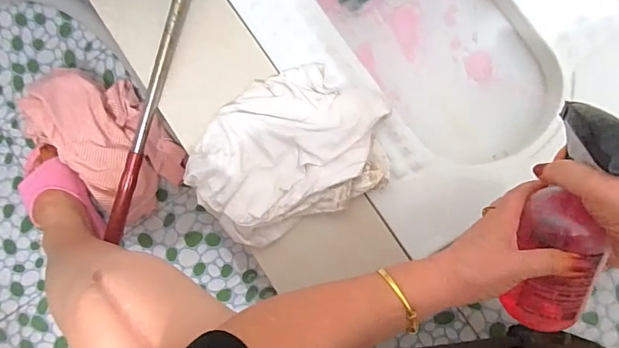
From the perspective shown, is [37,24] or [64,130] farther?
[37,24]

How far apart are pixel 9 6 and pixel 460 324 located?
100.5 cm

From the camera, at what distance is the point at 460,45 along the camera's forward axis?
2.247 ft

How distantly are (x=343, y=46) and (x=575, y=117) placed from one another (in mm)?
349

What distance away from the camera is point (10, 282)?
761 mm

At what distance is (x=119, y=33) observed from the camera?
0.663m

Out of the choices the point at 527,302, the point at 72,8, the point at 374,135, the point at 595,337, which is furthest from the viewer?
the point at 72,8

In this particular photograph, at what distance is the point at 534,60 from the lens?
625mm

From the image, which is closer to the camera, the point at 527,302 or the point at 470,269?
the point at 470,269

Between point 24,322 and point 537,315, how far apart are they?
2.704 feet

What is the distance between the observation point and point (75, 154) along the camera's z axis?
70.4cm

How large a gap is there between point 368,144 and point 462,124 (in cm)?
19.5

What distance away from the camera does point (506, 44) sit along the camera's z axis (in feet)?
2.143

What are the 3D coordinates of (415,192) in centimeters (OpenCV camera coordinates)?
(14.8, 2.6, 58.6)

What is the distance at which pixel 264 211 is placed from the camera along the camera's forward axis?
22.40 inches

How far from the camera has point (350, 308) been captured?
330 millimetres

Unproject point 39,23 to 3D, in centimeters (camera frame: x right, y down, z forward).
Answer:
(-50.6, -28.3, 78.6)

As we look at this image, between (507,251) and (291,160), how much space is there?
1.023 ft

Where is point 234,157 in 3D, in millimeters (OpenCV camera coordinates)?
(-106, -23, 593)

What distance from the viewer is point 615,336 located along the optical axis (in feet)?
2.165

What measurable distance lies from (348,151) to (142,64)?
36.5 centimetres

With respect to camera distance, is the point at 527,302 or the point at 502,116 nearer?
the point at 527,302

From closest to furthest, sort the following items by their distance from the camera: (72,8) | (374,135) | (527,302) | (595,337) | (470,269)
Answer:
(470,269) < (527,302) < (374,135) < (595,337) < (72,8)
